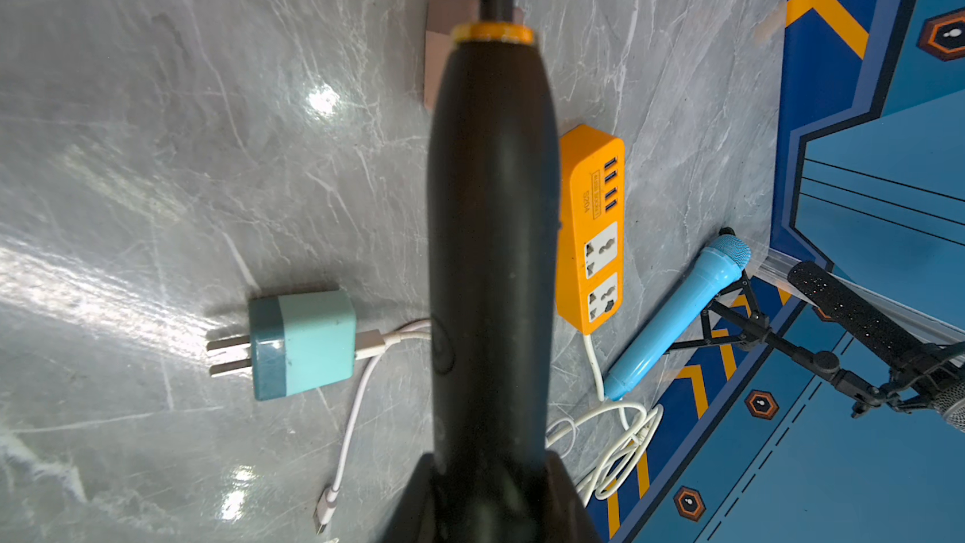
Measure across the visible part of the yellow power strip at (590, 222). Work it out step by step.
Real size ≈ 16.1 cm
Endpoints: (587, 334), (594, 129)
Apparent size = √((594 − 587)² + (334 − 129)²) = 205 px
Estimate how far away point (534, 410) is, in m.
0.070
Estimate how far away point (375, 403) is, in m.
0.261
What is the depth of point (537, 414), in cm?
7.1
